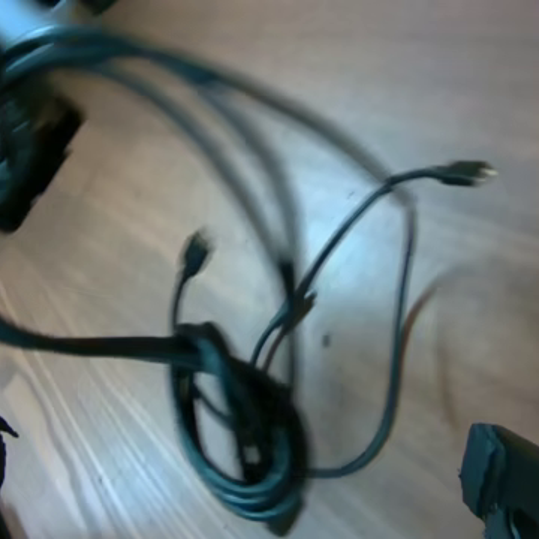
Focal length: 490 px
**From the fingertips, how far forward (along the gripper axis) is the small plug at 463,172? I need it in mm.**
290 mm

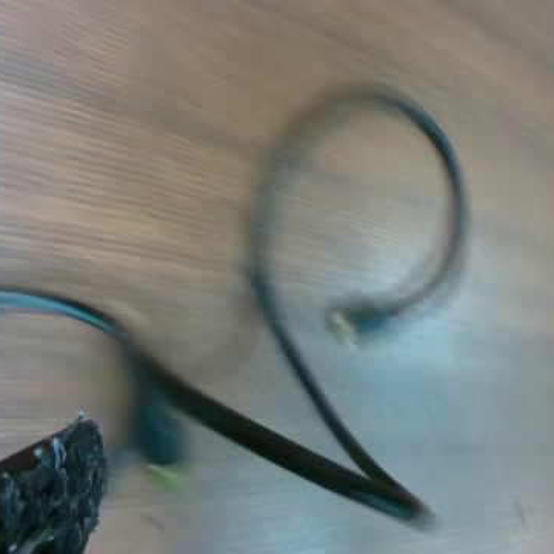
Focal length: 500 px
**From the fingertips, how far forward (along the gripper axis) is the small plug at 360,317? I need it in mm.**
139 mm

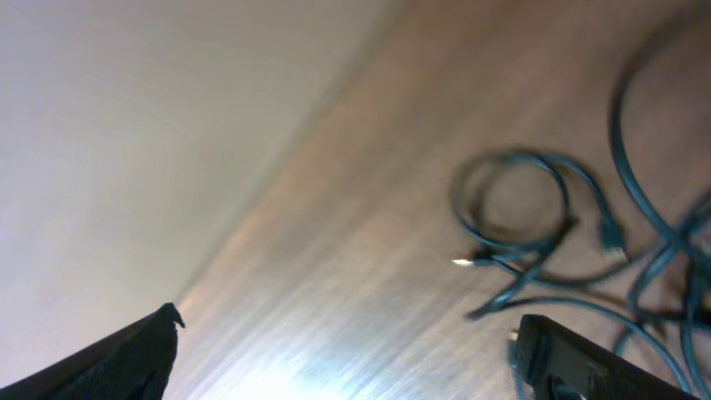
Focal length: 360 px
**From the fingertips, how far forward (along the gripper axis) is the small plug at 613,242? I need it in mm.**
171 mm

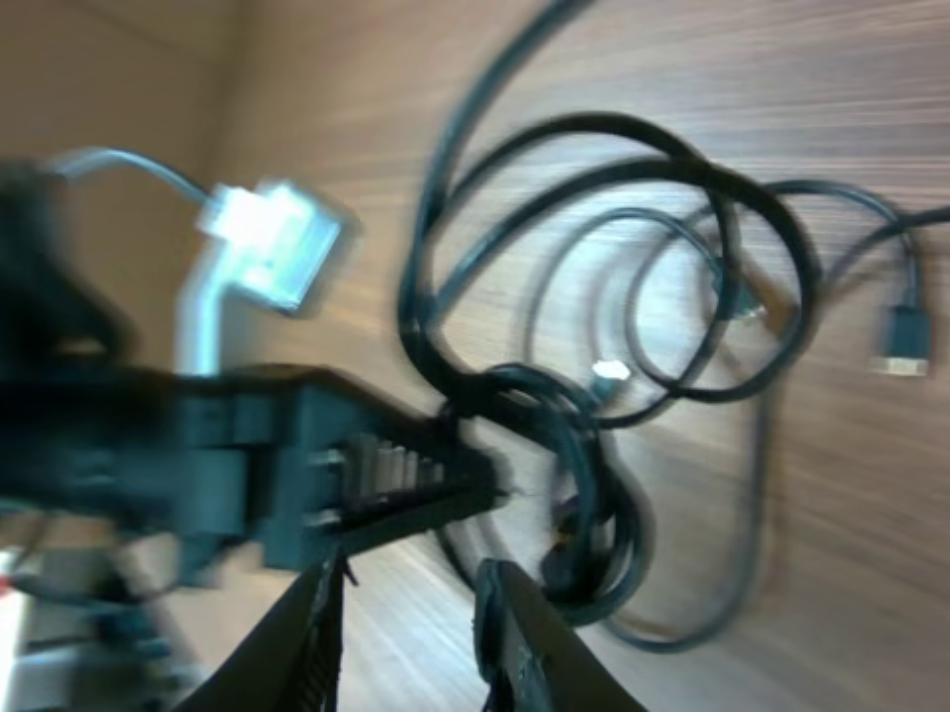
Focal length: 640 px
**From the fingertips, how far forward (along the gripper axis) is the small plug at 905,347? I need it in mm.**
166 mm

